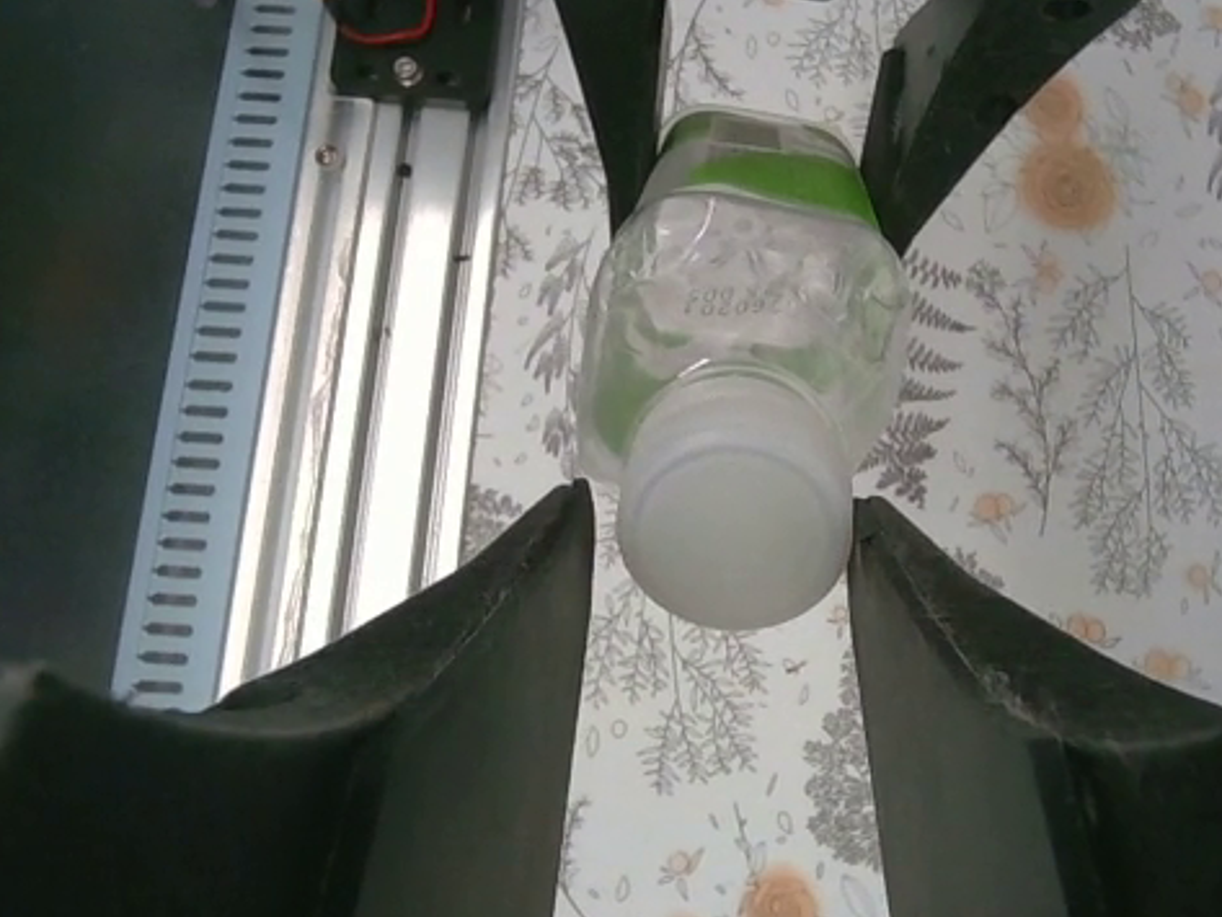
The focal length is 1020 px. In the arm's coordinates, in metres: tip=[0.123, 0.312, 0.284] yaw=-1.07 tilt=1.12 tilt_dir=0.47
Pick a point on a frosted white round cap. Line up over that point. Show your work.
Frosted white round cap: at (727, 515)
Going straight down, the gripper lands at: (719, 516)
Gap right in the image ≈ 0.000 m
Gap up in the image ≈ -0.002 m
Image right, in the arm's axes = (cos(yaw), sin(yaw)) = (cos(-1.07), sin(-1.07)) = (0.480, -0.877)
Image up, in the arm's axes = (-sin(yaw), cos(yaw)) = (0.877, 0.480)
Move = gap right * image right + gap up * image up = 0.000 * (0.480, -0.877) + (-0.002) * (0.877, 0.480) = (-0.002, -0.001) m
New position = tip + move = (0.123, 0.312) + (-0.002, -0.001) = (0.121, 0.311) m
Length of the move = sqrt((-0.002)^2 + (-0.001)^2) = 0.002 m
Lined up to begin with (within 0.02 m)? 0.002 < 0.02, so yes
